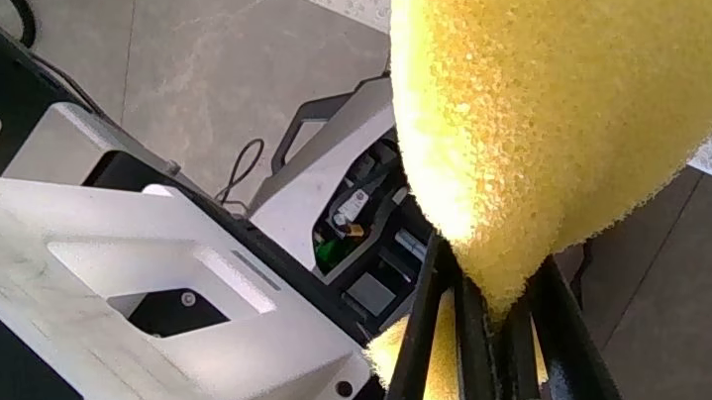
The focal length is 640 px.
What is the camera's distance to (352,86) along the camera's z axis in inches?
57.67

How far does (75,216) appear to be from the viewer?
31.5 cm

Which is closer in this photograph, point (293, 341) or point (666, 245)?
point (293, 341)

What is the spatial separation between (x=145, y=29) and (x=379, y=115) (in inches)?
34.94

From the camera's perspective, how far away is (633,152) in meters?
0.090

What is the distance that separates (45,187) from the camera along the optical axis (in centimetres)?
32.1

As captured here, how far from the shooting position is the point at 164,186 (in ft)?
1.560

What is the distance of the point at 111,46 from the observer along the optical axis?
1.771 meters

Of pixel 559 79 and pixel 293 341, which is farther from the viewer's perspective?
pixel 293 341

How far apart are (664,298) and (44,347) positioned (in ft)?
3.933

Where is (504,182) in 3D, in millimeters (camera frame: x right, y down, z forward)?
(22, -3, 93)

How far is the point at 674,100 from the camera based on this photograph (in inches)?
3.43

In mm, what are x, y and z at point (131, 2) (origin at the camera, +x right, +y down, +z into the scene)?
(-563, -493, 1724)

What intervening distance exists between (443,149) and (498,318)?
0.031m

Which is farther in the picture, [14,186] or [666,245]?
[666,245]

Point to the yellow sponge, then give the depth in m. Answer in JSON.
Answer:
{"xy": [551, 74], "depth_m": 0.086}

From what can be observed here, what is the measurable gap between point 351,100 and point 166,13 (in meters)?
0.769

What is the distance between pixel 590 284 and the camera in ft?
4.044
